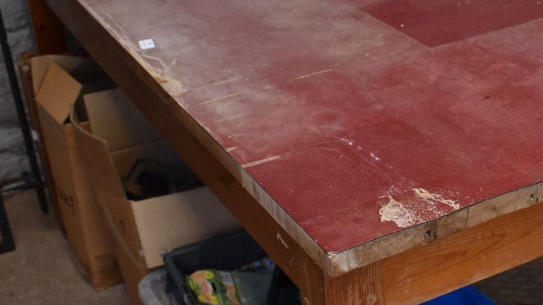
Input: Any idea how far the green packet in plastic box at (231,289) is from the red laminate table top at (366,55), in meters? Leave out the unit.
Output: 0.63
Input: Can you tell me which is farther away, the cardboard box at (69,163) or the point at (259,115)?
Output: cardboard box at (69,163)
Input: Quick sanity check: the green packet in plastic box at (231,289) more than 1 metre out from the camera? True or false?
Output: true
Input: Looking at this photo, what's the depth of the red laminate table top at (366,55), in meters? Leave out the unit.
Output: 2.14
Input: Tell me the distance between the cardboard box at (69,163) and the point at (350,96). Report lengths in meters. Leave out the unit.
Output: 1.05
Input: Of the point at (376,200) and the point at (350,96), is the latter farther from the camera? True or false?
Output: true
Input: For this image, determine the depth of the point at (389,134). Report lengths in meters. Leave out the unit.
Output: 1.89
